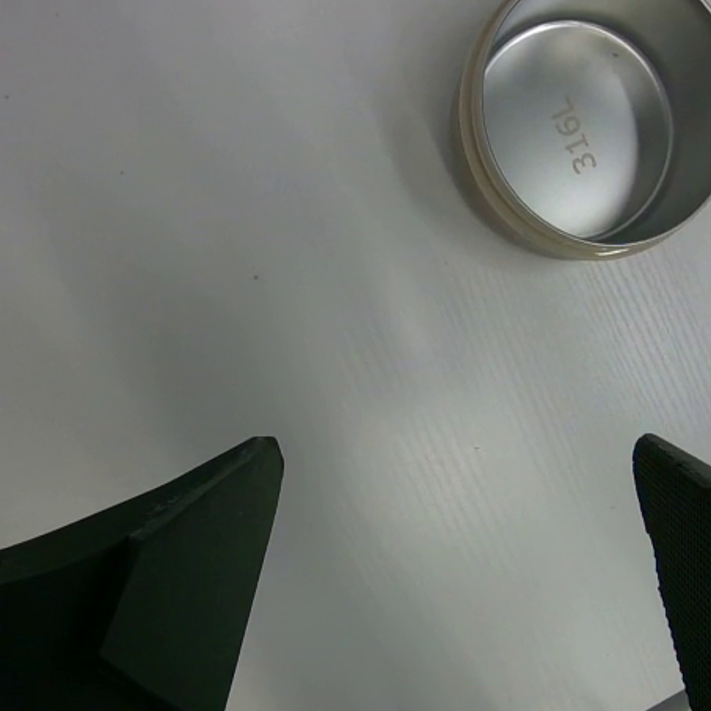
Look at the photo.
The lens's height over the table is 28.6cm.
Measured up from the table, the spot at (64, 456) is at 0.0cm.
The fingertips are 14.3cm off the table.
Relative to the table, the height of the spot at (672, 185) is 1.5cm.
